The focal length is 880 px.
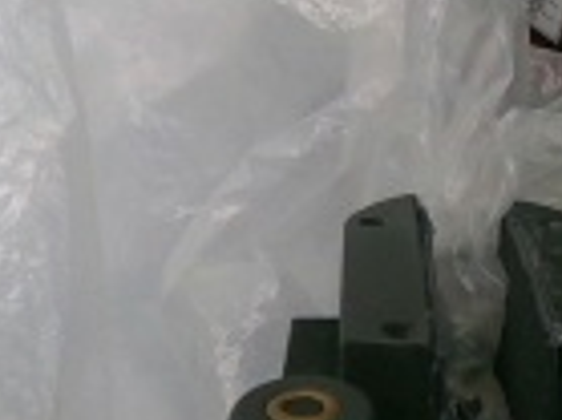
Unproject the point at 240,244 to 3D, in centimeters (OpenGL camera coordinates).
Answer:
(-0.5, -0.4, -11.0)

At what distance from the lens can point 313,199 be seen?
0.108 m

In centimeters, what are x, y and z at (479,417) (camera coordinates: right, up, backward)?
(2.0, -2.1, -8.6)

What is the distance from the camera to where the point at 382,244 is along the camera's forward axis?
3.44 inches

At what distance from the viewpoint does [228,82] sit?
0.129m

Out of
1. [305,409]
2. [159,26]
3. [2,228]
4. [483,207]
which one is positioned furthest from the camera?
[159,26]

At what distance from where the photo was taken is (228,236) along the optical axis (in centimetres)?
11.1

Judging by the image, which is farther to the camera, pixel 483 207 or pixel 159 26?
pixel 159 26

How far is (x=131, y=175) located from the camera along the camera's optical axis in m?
0.123

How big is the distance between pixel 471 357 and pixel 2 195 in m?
0.065

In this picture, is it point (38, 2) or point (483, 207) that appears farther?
point (38, 2)

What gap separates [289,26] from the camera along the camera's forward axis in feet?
0.427

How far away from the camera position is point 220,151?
0.401 feet

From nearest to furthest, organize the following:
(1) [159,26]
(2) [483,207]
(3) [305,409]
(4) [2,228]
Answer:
(3) [305,409], (2) [483,207], (4) [2,228], (1) [159,26]

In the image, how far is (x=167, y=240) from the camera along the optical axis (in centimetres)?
11.5

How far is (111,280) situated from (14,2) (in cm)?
5.6

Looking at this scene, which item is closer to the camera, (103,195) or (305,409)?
(305,409)

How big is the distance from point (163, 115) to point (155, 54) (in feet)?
0.043

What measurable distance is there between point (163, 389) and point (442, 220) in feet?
0.125

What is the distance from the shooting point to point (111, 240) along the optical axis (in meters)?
0.117

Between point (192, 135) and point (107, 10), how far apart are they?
0.110 ft

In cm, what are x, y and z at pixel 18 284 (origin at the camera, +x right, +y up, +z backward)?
(-3.2, -0.9, -11.0)

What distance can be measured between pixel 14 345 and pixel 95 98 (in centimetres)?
4.2
